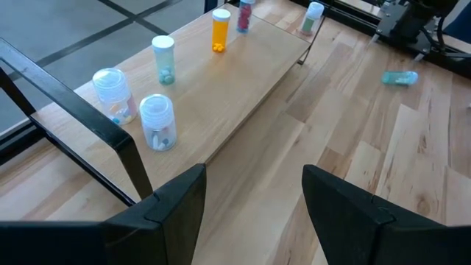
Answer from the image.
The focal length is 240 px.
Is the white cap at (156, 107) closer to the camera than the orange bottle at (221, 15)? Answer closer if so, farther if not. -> closer
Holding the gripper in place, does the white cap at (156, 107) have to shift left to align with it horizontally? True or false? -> False
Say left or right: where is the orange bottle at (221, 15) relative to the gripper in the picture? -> left
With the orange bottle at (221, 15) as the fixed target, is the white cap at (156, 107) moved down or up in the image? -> up
